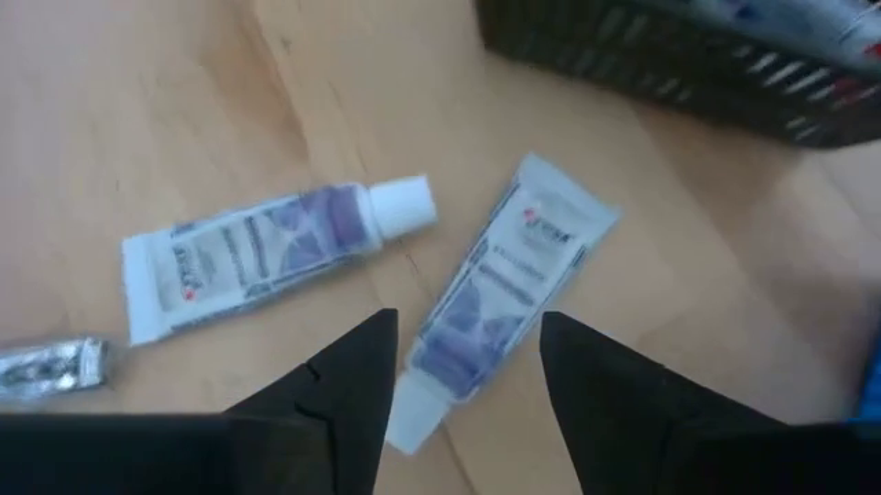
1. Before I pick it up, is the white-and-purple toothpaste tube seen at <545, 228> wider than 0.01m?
yes
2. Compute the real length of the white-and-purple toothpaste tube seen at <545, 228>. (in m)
0.102
